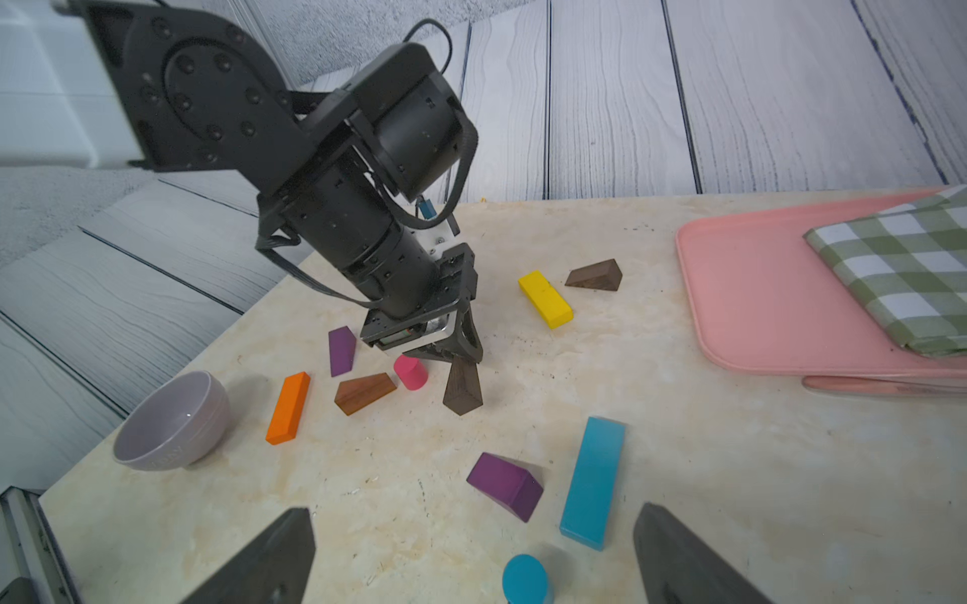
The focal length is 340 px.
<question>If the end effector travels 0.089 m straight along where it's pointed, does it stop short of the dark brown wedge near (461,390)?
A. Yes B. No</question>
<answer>A</answer>
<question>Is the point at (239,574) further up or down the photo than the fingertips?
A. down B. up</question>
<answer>A</answer>
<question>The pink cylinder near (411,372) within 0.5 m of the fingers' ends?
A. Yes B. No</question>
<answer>A</answer>
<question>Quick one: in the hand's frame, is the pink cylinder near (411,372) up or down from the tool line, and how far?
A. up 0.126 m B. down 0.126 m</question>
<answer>B</answer>
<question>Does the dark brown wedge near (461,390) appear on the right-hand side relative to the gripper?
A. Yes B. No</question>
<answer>B</answer>
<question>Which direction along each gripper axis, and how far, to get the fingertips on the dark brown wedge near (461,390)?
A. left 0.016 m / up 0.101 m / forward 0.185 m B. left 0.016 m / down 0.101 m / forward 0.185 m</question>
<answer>B</answer>
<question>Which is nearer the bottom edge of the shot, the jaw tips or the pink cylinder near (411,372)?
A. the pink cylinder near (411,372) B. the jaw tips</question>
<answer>B</answer>
